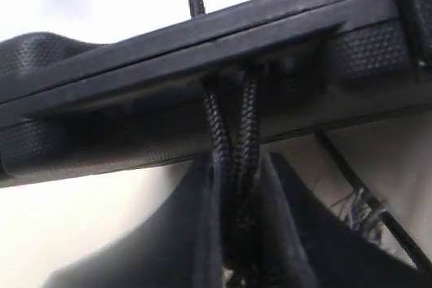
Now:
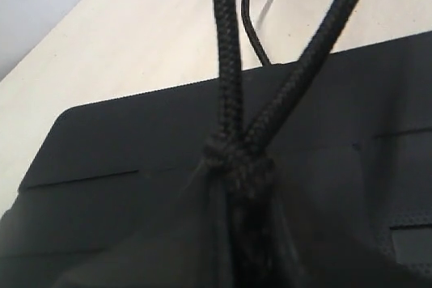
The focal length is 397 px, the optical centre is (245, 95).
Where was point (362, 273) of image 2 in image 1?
on the gripper
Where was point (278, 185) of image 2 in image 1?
on the gripper
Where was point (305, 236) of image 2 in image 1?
on the gripper
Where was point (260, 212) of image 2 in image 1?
on the gripper
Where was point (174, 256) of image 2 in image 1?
on the gripper
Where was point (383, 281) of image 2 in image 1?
on the gripper
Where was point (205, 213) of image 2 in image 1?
on the gripper
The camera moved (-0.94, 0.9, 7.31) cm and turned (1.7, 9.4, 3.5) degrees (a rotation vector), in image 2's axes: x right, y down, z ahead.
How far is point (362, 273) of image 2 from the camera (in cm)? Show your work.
Same point in image 1: it moves with the camera, so can't triangulate
Depth by eye ≈ 5.9 cm
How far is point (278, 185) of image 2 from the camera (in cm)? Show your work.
Same point in image 1: it moves with the camera, so can't triangulate
Depth by eye ≈ 9.5 cm
